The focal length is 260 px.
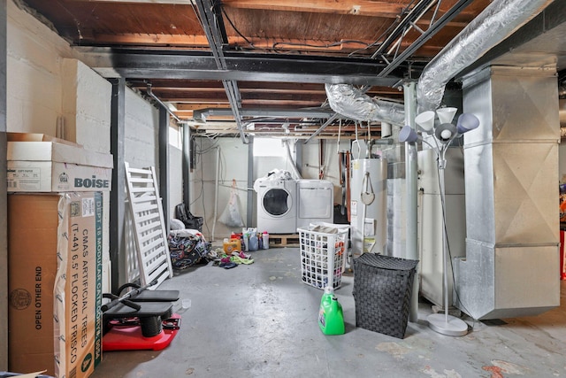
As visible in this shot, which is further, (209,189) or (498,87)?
(209,189)

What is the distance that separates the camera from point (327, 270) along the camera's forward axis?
268 centimetres

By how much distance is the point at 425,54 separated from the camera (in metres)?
2.24

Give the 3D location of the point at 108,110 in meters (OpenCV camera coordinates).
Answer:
(-1.52, -0.68, 2.29)

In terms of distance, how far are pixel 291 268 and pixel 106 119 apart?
258 cm

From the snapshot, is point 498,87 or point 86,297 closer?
point 86,297

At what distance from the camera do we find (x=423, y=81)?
206 cm

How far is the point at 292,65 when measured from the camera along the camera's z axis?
2.18 metres

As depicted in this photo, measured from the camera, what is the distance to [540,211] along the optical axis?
1919mm

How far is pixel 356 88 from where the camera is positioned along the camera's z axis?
2.71 m

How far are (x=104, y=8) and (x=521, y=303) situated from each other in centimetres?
349

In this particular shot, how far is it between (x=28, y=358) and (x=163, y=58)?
2038 mm

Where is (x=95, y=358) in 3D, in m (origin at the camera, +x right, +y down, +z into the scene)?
(-1.07, 0.97, 1.51)

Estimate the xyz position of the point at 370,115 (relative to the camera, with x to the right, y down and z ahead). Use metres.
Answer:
(0.88, -0.73, 2.64)

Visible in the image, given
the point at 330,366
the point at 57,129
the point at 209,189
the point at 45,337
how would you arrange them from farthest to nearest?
the point at 209,189
the point at 57,129
the point at 330,366
the point at 45,337

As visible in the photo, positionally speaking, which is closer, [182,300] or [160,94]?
[182,300]

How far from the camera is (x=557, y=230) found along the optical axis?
193 centimetres

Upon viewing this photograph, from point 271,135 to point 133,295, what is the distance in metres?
3.72

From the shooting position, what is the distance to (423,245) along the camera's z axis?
2432mm

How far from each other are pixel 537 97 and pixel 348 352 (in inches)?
88.4

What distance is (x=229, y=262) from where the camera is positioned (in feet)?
11.7

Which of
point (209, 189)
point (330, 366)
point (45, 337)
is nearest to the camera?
point (45, 337)

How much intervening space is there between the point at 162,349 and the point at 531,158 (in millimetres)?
2891
